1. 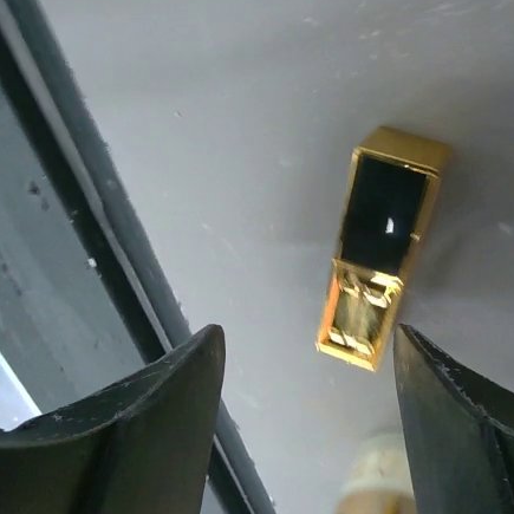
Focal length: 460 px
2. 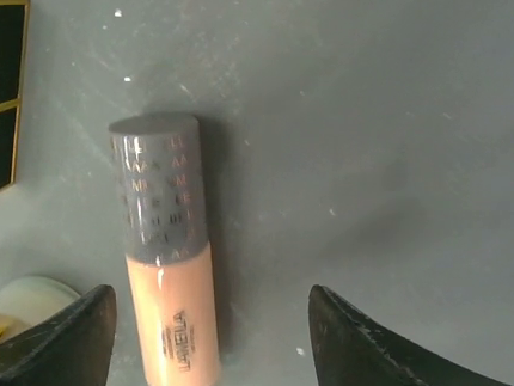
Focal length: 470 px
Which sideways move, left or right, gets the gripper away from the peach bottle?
right
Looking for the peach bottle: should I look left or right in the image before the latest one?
right
